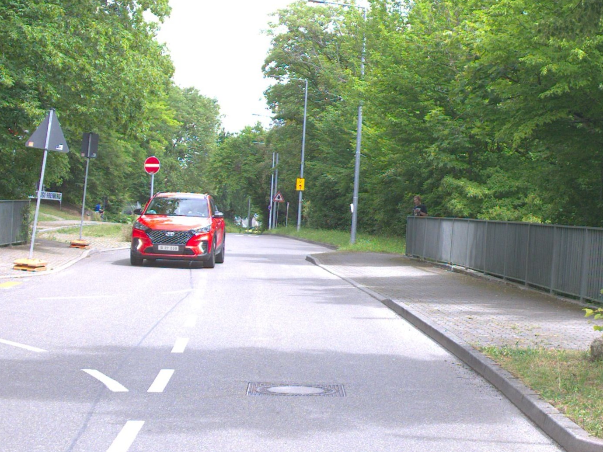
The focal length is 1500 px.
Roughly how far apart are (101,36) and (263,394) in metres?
28.7

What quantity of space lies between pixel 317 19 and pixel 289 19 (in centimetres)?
192

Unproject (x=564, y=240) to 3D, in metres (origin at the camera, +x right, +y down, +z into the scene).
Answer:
(4.25, 0.24, 24.09)

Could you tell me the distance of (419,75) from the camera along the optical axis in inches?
1415

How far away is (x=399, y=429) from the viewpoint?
1017cm

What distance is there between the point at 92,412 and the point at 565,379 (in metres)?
3.74

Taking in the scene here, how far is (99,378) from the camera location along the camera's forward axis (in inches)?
499

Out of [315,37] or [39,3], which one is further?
[315,37]

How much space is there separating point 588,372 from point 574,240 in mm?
11444

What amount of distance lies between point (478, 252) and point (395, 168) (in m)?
27.9

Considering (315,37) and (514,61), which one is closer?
(514,61)

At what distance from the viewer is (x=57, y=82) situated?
33.5 meters

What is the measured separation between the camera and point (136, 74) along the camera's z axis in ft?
113

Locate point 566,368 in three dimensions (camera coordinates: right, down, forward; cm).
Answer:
(227, 121, 1278)

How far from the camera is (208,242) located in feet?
109

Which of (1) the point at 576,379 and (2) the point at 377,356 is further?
(2) the point at 377,356

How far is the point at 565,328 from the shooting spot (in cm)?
1739

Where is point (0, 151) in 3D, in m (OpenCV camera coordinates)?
(-7.08, -1.76, 35.51)

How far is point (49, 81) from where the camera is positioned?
3323 centimetres

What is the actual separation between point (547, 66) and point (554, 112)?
1.97m

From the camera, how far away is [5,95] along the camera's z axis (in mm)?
31877

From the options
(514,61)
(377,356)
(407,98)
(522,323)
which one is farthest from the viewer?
(407,98)

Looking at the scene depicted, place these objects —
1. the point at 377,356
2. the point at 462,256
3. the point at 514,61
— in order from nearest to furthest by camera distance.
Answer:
the point at 377,356, the point at 514,61, the point at 462,256
